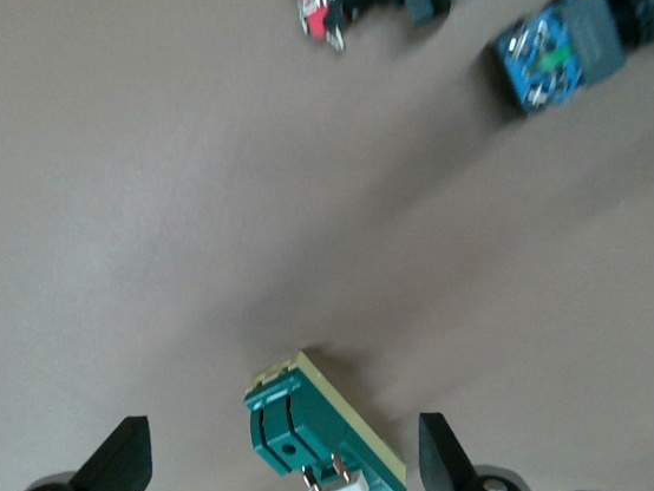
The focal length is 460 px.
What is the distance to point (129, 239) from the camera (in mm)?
272

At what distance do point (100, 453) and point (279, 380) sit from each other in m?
0.158

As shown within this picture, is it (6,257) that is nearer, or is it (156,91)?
(156,91)

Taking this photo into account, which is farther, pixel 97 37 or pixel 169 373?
pixel 169 373

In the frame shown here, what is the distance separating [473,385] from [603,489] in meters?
0.122

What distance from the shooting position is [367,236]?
25.0cm

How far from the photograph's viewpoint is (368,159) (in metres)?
0.233

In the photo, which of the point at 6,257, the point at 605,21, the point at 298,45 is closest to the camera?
the point at 605,21

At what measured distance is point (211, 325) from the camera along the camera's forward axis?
29.0 cm

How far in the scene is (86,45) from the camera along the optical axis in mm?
229

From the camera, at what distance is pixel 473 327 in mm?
265

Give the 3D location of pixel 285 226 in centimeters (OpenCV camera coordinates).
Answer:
(-2.3, -1.1, 25.4)

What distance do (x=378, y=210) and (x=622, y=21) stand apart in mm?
127

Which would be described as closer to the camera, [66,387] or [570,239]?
[570,239]

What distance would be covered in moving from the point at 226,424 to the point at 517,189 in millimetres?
249

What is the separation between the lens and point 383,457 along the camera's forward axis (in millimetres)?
298

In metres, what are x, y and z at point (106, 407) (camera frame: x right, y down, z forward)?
(-0.166, 0.123, 0.336)

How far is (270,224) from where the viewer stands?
0.838 feet

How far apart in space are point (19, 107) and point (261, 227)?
0.149 m

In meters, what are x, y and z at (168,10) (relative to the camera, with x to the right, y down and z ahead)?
(-0.076, -0.112, 0.217)

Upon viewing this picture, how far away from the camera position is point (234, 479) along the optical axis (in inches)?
13.77

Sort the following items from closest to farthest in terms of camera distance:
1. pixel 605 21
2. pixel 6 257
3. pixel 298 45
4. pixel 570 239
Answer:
pixel 605 21
pixel 298 45
pixel 570 239
pixel 6 257

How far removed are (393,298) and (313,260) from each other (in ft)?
0.167
